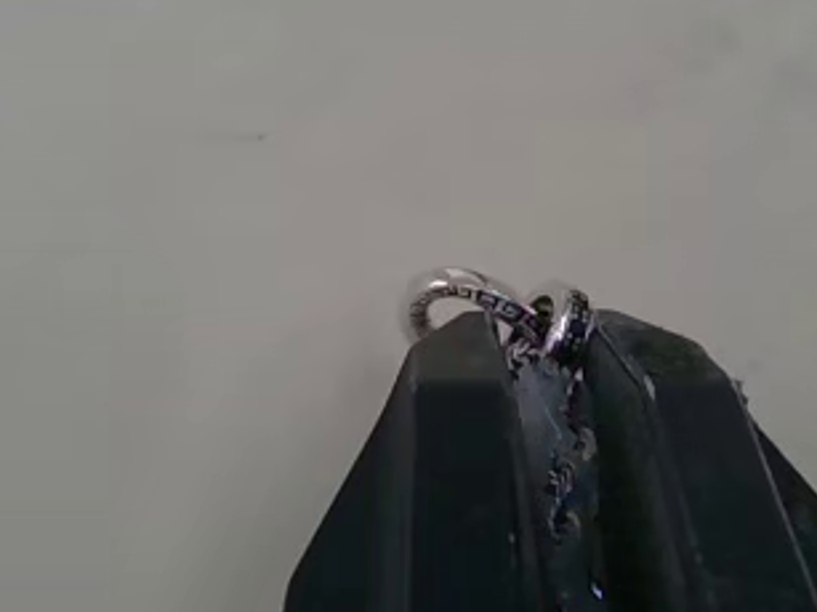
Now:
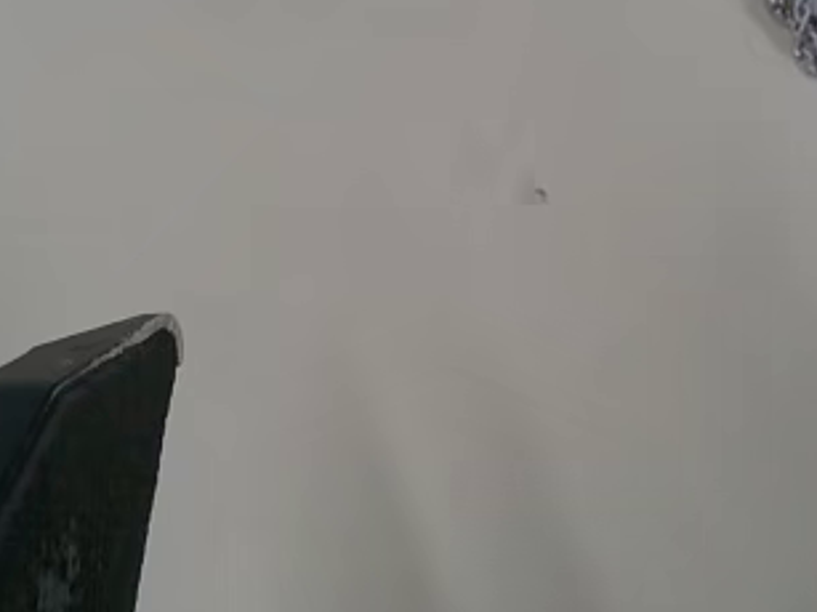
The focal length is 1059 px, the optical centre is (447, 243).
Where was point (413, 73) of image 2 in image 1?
out of view
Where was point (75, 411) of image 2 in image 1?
on the gripper
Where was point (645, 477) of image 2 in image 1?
out of view
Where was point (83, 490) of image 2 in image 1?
on the gripper
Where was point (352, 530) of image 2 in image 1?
out of view
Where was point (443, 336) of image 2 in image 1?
out of view
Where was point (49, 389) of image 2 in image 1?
on the gripper
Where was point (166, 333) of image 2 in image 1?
on the gripper
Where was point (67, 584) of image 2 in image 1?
on the gripper
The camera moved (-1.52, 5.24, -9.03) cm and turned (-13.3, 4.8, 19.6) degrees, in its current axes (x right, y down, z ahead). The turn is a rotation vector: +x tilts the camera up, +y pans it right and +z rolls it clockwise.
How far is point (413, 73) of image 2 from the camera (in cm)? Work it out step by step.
In image 1: out of view, so can't triangulate
Depth ≈ 19.5 cm
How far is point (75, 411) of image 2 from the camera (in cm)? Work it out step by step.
In image 1: it moves with the camera, so can't triangulate
Depth ≈ 7.4 cm
